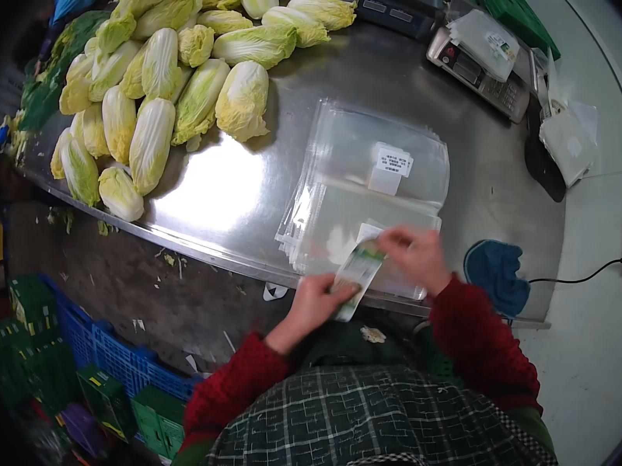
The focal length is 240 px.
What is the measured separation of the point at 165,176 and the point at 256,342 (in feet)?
1.298

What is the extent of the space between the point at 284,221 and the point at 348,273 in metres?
0.166

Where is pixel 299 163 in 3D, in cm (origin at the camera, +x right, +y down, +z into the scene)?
(-2.5, -13.7, 46.0)

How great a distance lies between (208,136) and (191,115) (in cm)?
7.6

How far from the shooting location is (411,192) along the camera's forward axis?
1.450 feet

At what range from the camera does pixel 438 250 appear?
28.8cm

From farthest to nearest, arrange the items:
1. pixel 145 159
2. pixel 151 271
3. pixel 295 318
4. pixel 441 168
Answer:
pixel 151 271 > pixel 441 168 > pixel 145 159 > pixel 295 318

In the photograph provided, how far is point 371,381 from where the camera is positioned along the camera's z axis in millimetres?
225

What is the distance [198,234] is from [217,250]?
0.057 m

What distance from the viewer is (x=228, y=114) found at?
1.165 feet

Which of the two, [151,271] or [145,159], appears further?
[151,271]

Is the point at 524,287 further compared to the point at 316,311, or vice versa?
the point at 524,287

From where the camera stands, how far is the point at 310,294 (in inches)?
13.42

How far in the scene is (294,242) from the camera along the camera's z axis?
0.451 meters

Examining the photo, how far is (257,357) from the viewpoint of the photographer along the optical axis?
0.972 feet

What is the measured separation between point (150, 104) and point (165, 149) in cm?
10.3

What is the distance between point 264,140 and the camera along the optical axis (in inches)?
18.06

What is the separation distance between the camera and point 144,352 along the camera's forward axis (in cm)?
111.9

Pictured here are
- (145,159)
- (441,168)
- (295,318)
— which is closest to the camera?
(295,318)

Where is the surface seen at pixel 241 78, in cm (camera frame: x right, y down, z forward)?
(-13.2, -28.2, 36.0)

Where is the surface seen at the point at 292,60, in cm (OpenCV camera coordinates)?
(-5.4, -42.7, 48.0)

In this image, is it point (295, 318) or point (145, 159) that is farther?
point (145, 159)

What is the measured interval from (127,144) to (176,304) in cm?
107.7
